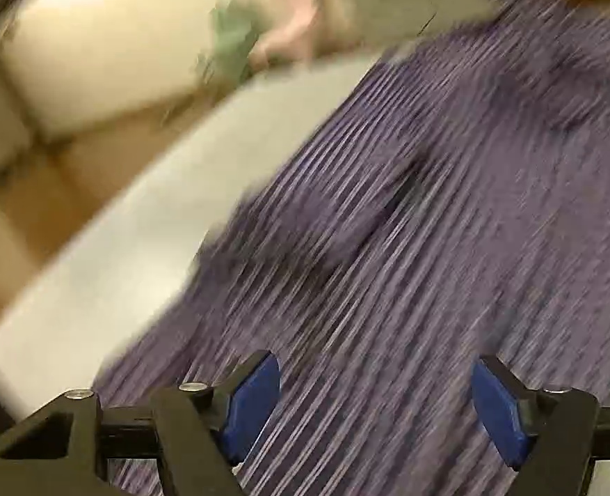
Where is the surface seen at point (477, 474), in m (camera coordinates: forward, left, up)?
(0.215, -0.077, -0.105)

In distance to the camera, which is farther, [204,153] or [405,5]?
[405,5]

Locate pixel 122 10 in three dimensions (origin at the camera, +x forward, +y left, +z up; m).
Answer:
(3.154, 1.291, 1.594)

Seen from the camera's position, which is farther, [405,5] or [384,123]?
[405,5]

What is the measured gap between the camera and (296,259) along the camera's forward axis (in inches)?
15.91

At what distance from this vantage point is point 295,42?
2309mm

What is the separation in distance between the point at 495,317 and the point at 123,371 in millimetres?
289

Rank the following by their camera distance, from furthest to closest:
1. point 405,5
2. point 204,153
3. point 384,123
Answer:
point 405,5, point 204,153, point 384,123

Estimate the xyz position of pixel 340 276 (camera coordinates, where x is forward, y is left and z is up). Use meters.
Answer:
(0.371, -0.025, -0.020)

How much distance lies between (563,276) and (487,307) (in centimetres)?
5.1

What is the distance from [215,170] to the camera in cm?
70.0

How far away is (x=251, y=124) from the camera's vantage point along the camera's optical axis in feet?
2.563

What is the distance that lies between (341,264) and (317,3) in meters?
2.323

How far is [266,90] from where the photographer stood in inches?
34.99

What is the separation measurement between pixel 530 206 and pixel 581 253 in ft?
0.196

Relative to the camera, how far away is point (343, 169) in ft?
1.545

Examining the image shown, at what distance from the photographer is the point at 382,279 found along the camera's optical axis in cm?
35.1

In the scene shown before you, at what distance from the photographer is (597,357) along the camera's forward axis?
23.7cm

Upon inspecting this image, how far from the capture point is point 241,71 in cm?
268.0

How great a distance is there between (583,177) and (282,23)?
2515mm

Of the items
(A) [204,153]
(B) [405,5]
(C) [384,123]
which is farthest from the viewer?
(B) [405,5]

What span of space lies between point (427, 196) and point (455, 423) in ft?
0.653
